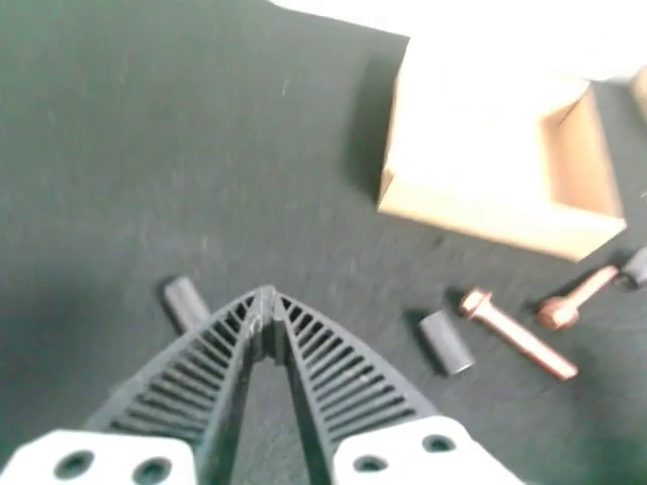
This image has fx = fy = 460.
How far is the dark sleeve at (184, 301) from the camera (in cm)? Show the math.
Physical span ≈ 1.9 cm
Opposite edges: (168, 310), (199, 295)
Span in pixels = √((199 − 168)² + (310 − 295)²) = 34 px
Distance = focal length × physical span / span in pixels = 460 × 1.9 / 34 = 25.7 cm
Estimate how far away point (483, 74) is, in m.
0.375
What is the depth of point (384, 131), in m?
0.381
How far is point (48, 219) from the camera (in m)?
0.278
